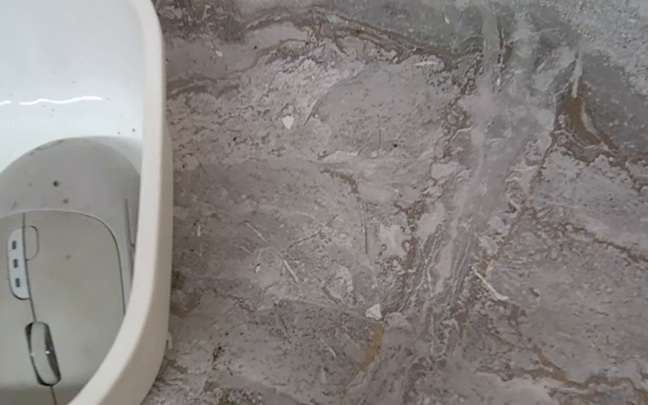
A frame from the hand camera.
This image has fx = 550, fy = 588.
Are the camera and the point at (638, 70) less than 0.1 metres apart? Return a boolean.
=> False
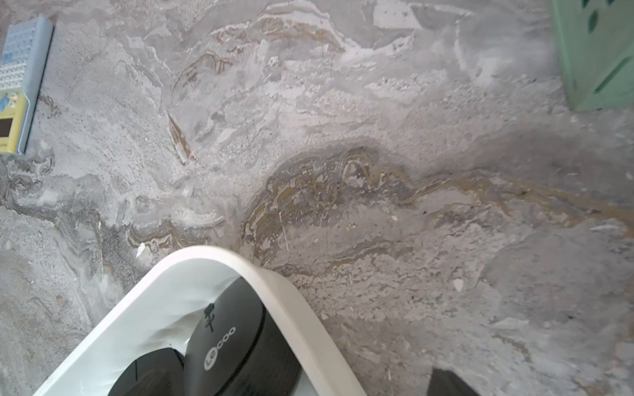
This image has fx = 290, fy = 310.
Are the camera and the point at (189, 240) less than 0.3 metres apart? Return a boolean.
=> True
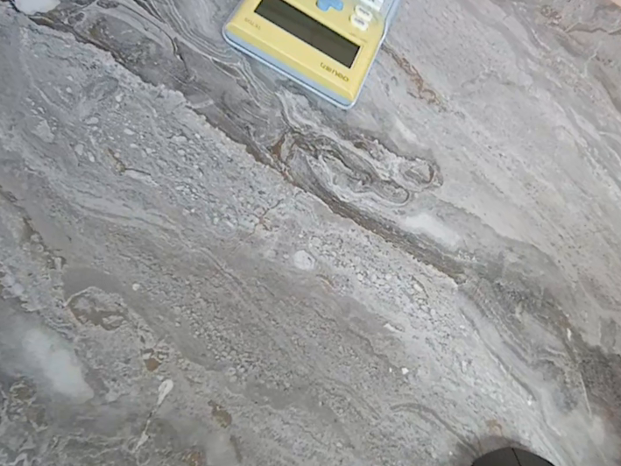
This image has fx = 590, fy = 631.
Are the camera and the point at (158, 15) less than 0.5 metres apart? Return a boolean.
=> True
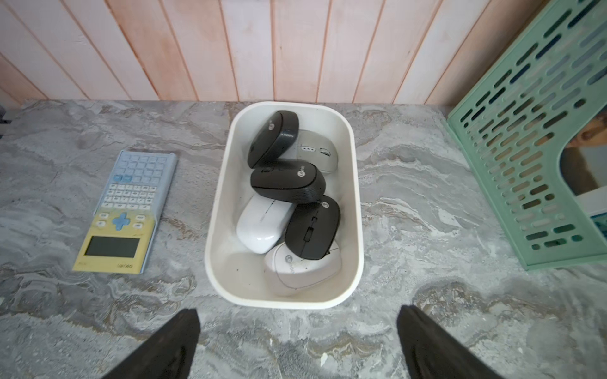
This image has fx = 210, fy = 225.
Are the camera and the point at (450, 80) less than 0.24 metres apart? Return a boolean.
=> False
